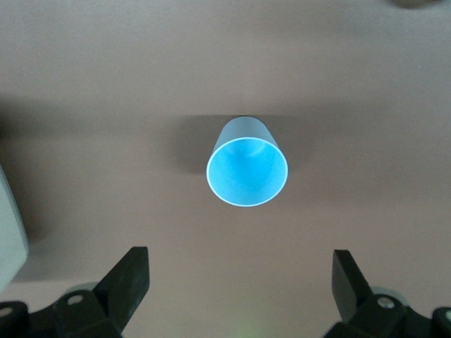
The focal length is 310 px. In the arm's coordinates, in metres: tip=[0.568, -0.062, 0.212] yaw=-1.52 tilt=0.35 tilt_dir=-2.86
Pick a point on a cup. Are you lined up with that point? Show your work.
Cup: at (247, 165)
Going straight down, the gripper lands at: (235, 124)
Gap right in the image ≈ 0.012 m
Gap up in the image ≈ -0.049 m
Image right, in the arm's axes = (cos(yaw), sin(yaw)) = (cos(-1.52), sin(-1.52)) = (0.051, -0.999)
Image up, in the arm's axes = (-sin(yaw), cos(yaw)) = (0.999, 0.051)
Move = gap right × image right + gap up × image up = 0.012 × (0.051, -0.999) + (-0.049) × (0.999, 0.051) = (-0.048, -0.014) m
Goal = tip + move = (0.568, -0.062) + (-0.048, -0.014) = (0.520, -0.076) m
Distance to move = √((-0.048)² + (-0.014)²) = 0.050 m
Lined up (within 0.02 m)? 0.050 ≥ 0.02, so no
